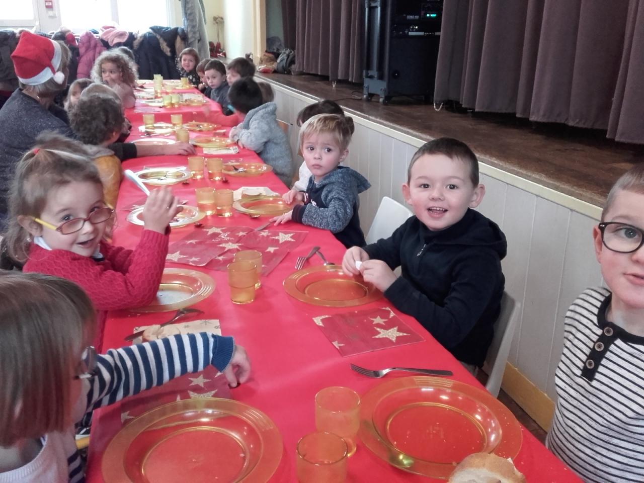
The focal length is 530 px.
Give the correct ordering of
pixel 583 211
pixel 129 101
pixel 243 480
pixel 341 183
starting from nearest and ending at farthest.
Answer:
pixel 243 480, pixel 583 211, pixel 341 183, pixel 129 101

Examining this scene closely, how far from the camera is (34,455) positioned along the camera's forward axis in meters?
0.78

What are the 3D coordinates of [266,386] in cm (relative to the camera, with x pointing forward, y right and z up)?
(96, -10, -26)

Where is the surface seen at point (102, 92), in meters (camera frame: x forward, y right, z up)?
(2.79, -1.15, 0.78)

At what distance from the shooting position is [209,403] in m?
0.90

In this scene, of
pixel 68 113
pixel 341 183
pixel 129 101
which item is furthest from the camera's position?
pixel 129 101

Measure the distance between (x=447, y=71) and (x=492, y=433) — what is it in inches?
105

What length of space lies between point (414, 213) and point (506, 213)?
1.70 feet

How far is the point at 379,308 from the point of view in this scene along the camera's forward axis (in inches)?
49.5

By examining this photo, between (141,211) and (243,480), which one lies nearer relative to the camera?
(243,480)

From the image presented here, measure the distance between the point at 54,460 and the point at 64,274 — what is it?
0.54 metres

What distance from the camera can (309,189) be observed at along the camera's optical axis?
2250mm

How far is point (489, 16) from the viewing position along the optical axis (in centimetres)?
262

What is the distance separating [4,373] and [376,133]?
2.73 meters

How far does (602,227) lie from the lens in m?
0.99

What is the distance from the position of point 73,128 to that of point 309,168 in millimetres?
1241

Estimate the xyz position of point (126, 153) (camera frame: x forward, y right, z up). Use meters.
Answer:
(2.76, -1.01, 0.46)

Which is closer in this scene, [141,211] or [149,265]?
[149,265]

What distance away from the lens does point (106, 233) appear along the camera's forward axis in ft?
4.85

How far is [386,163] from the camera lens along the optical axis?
3.10 m

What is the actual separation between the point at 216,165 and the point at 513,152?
127cm

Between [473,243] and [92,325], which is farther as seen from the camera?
[473,243]

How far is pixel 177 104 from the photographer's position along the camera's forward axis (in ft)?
15.4
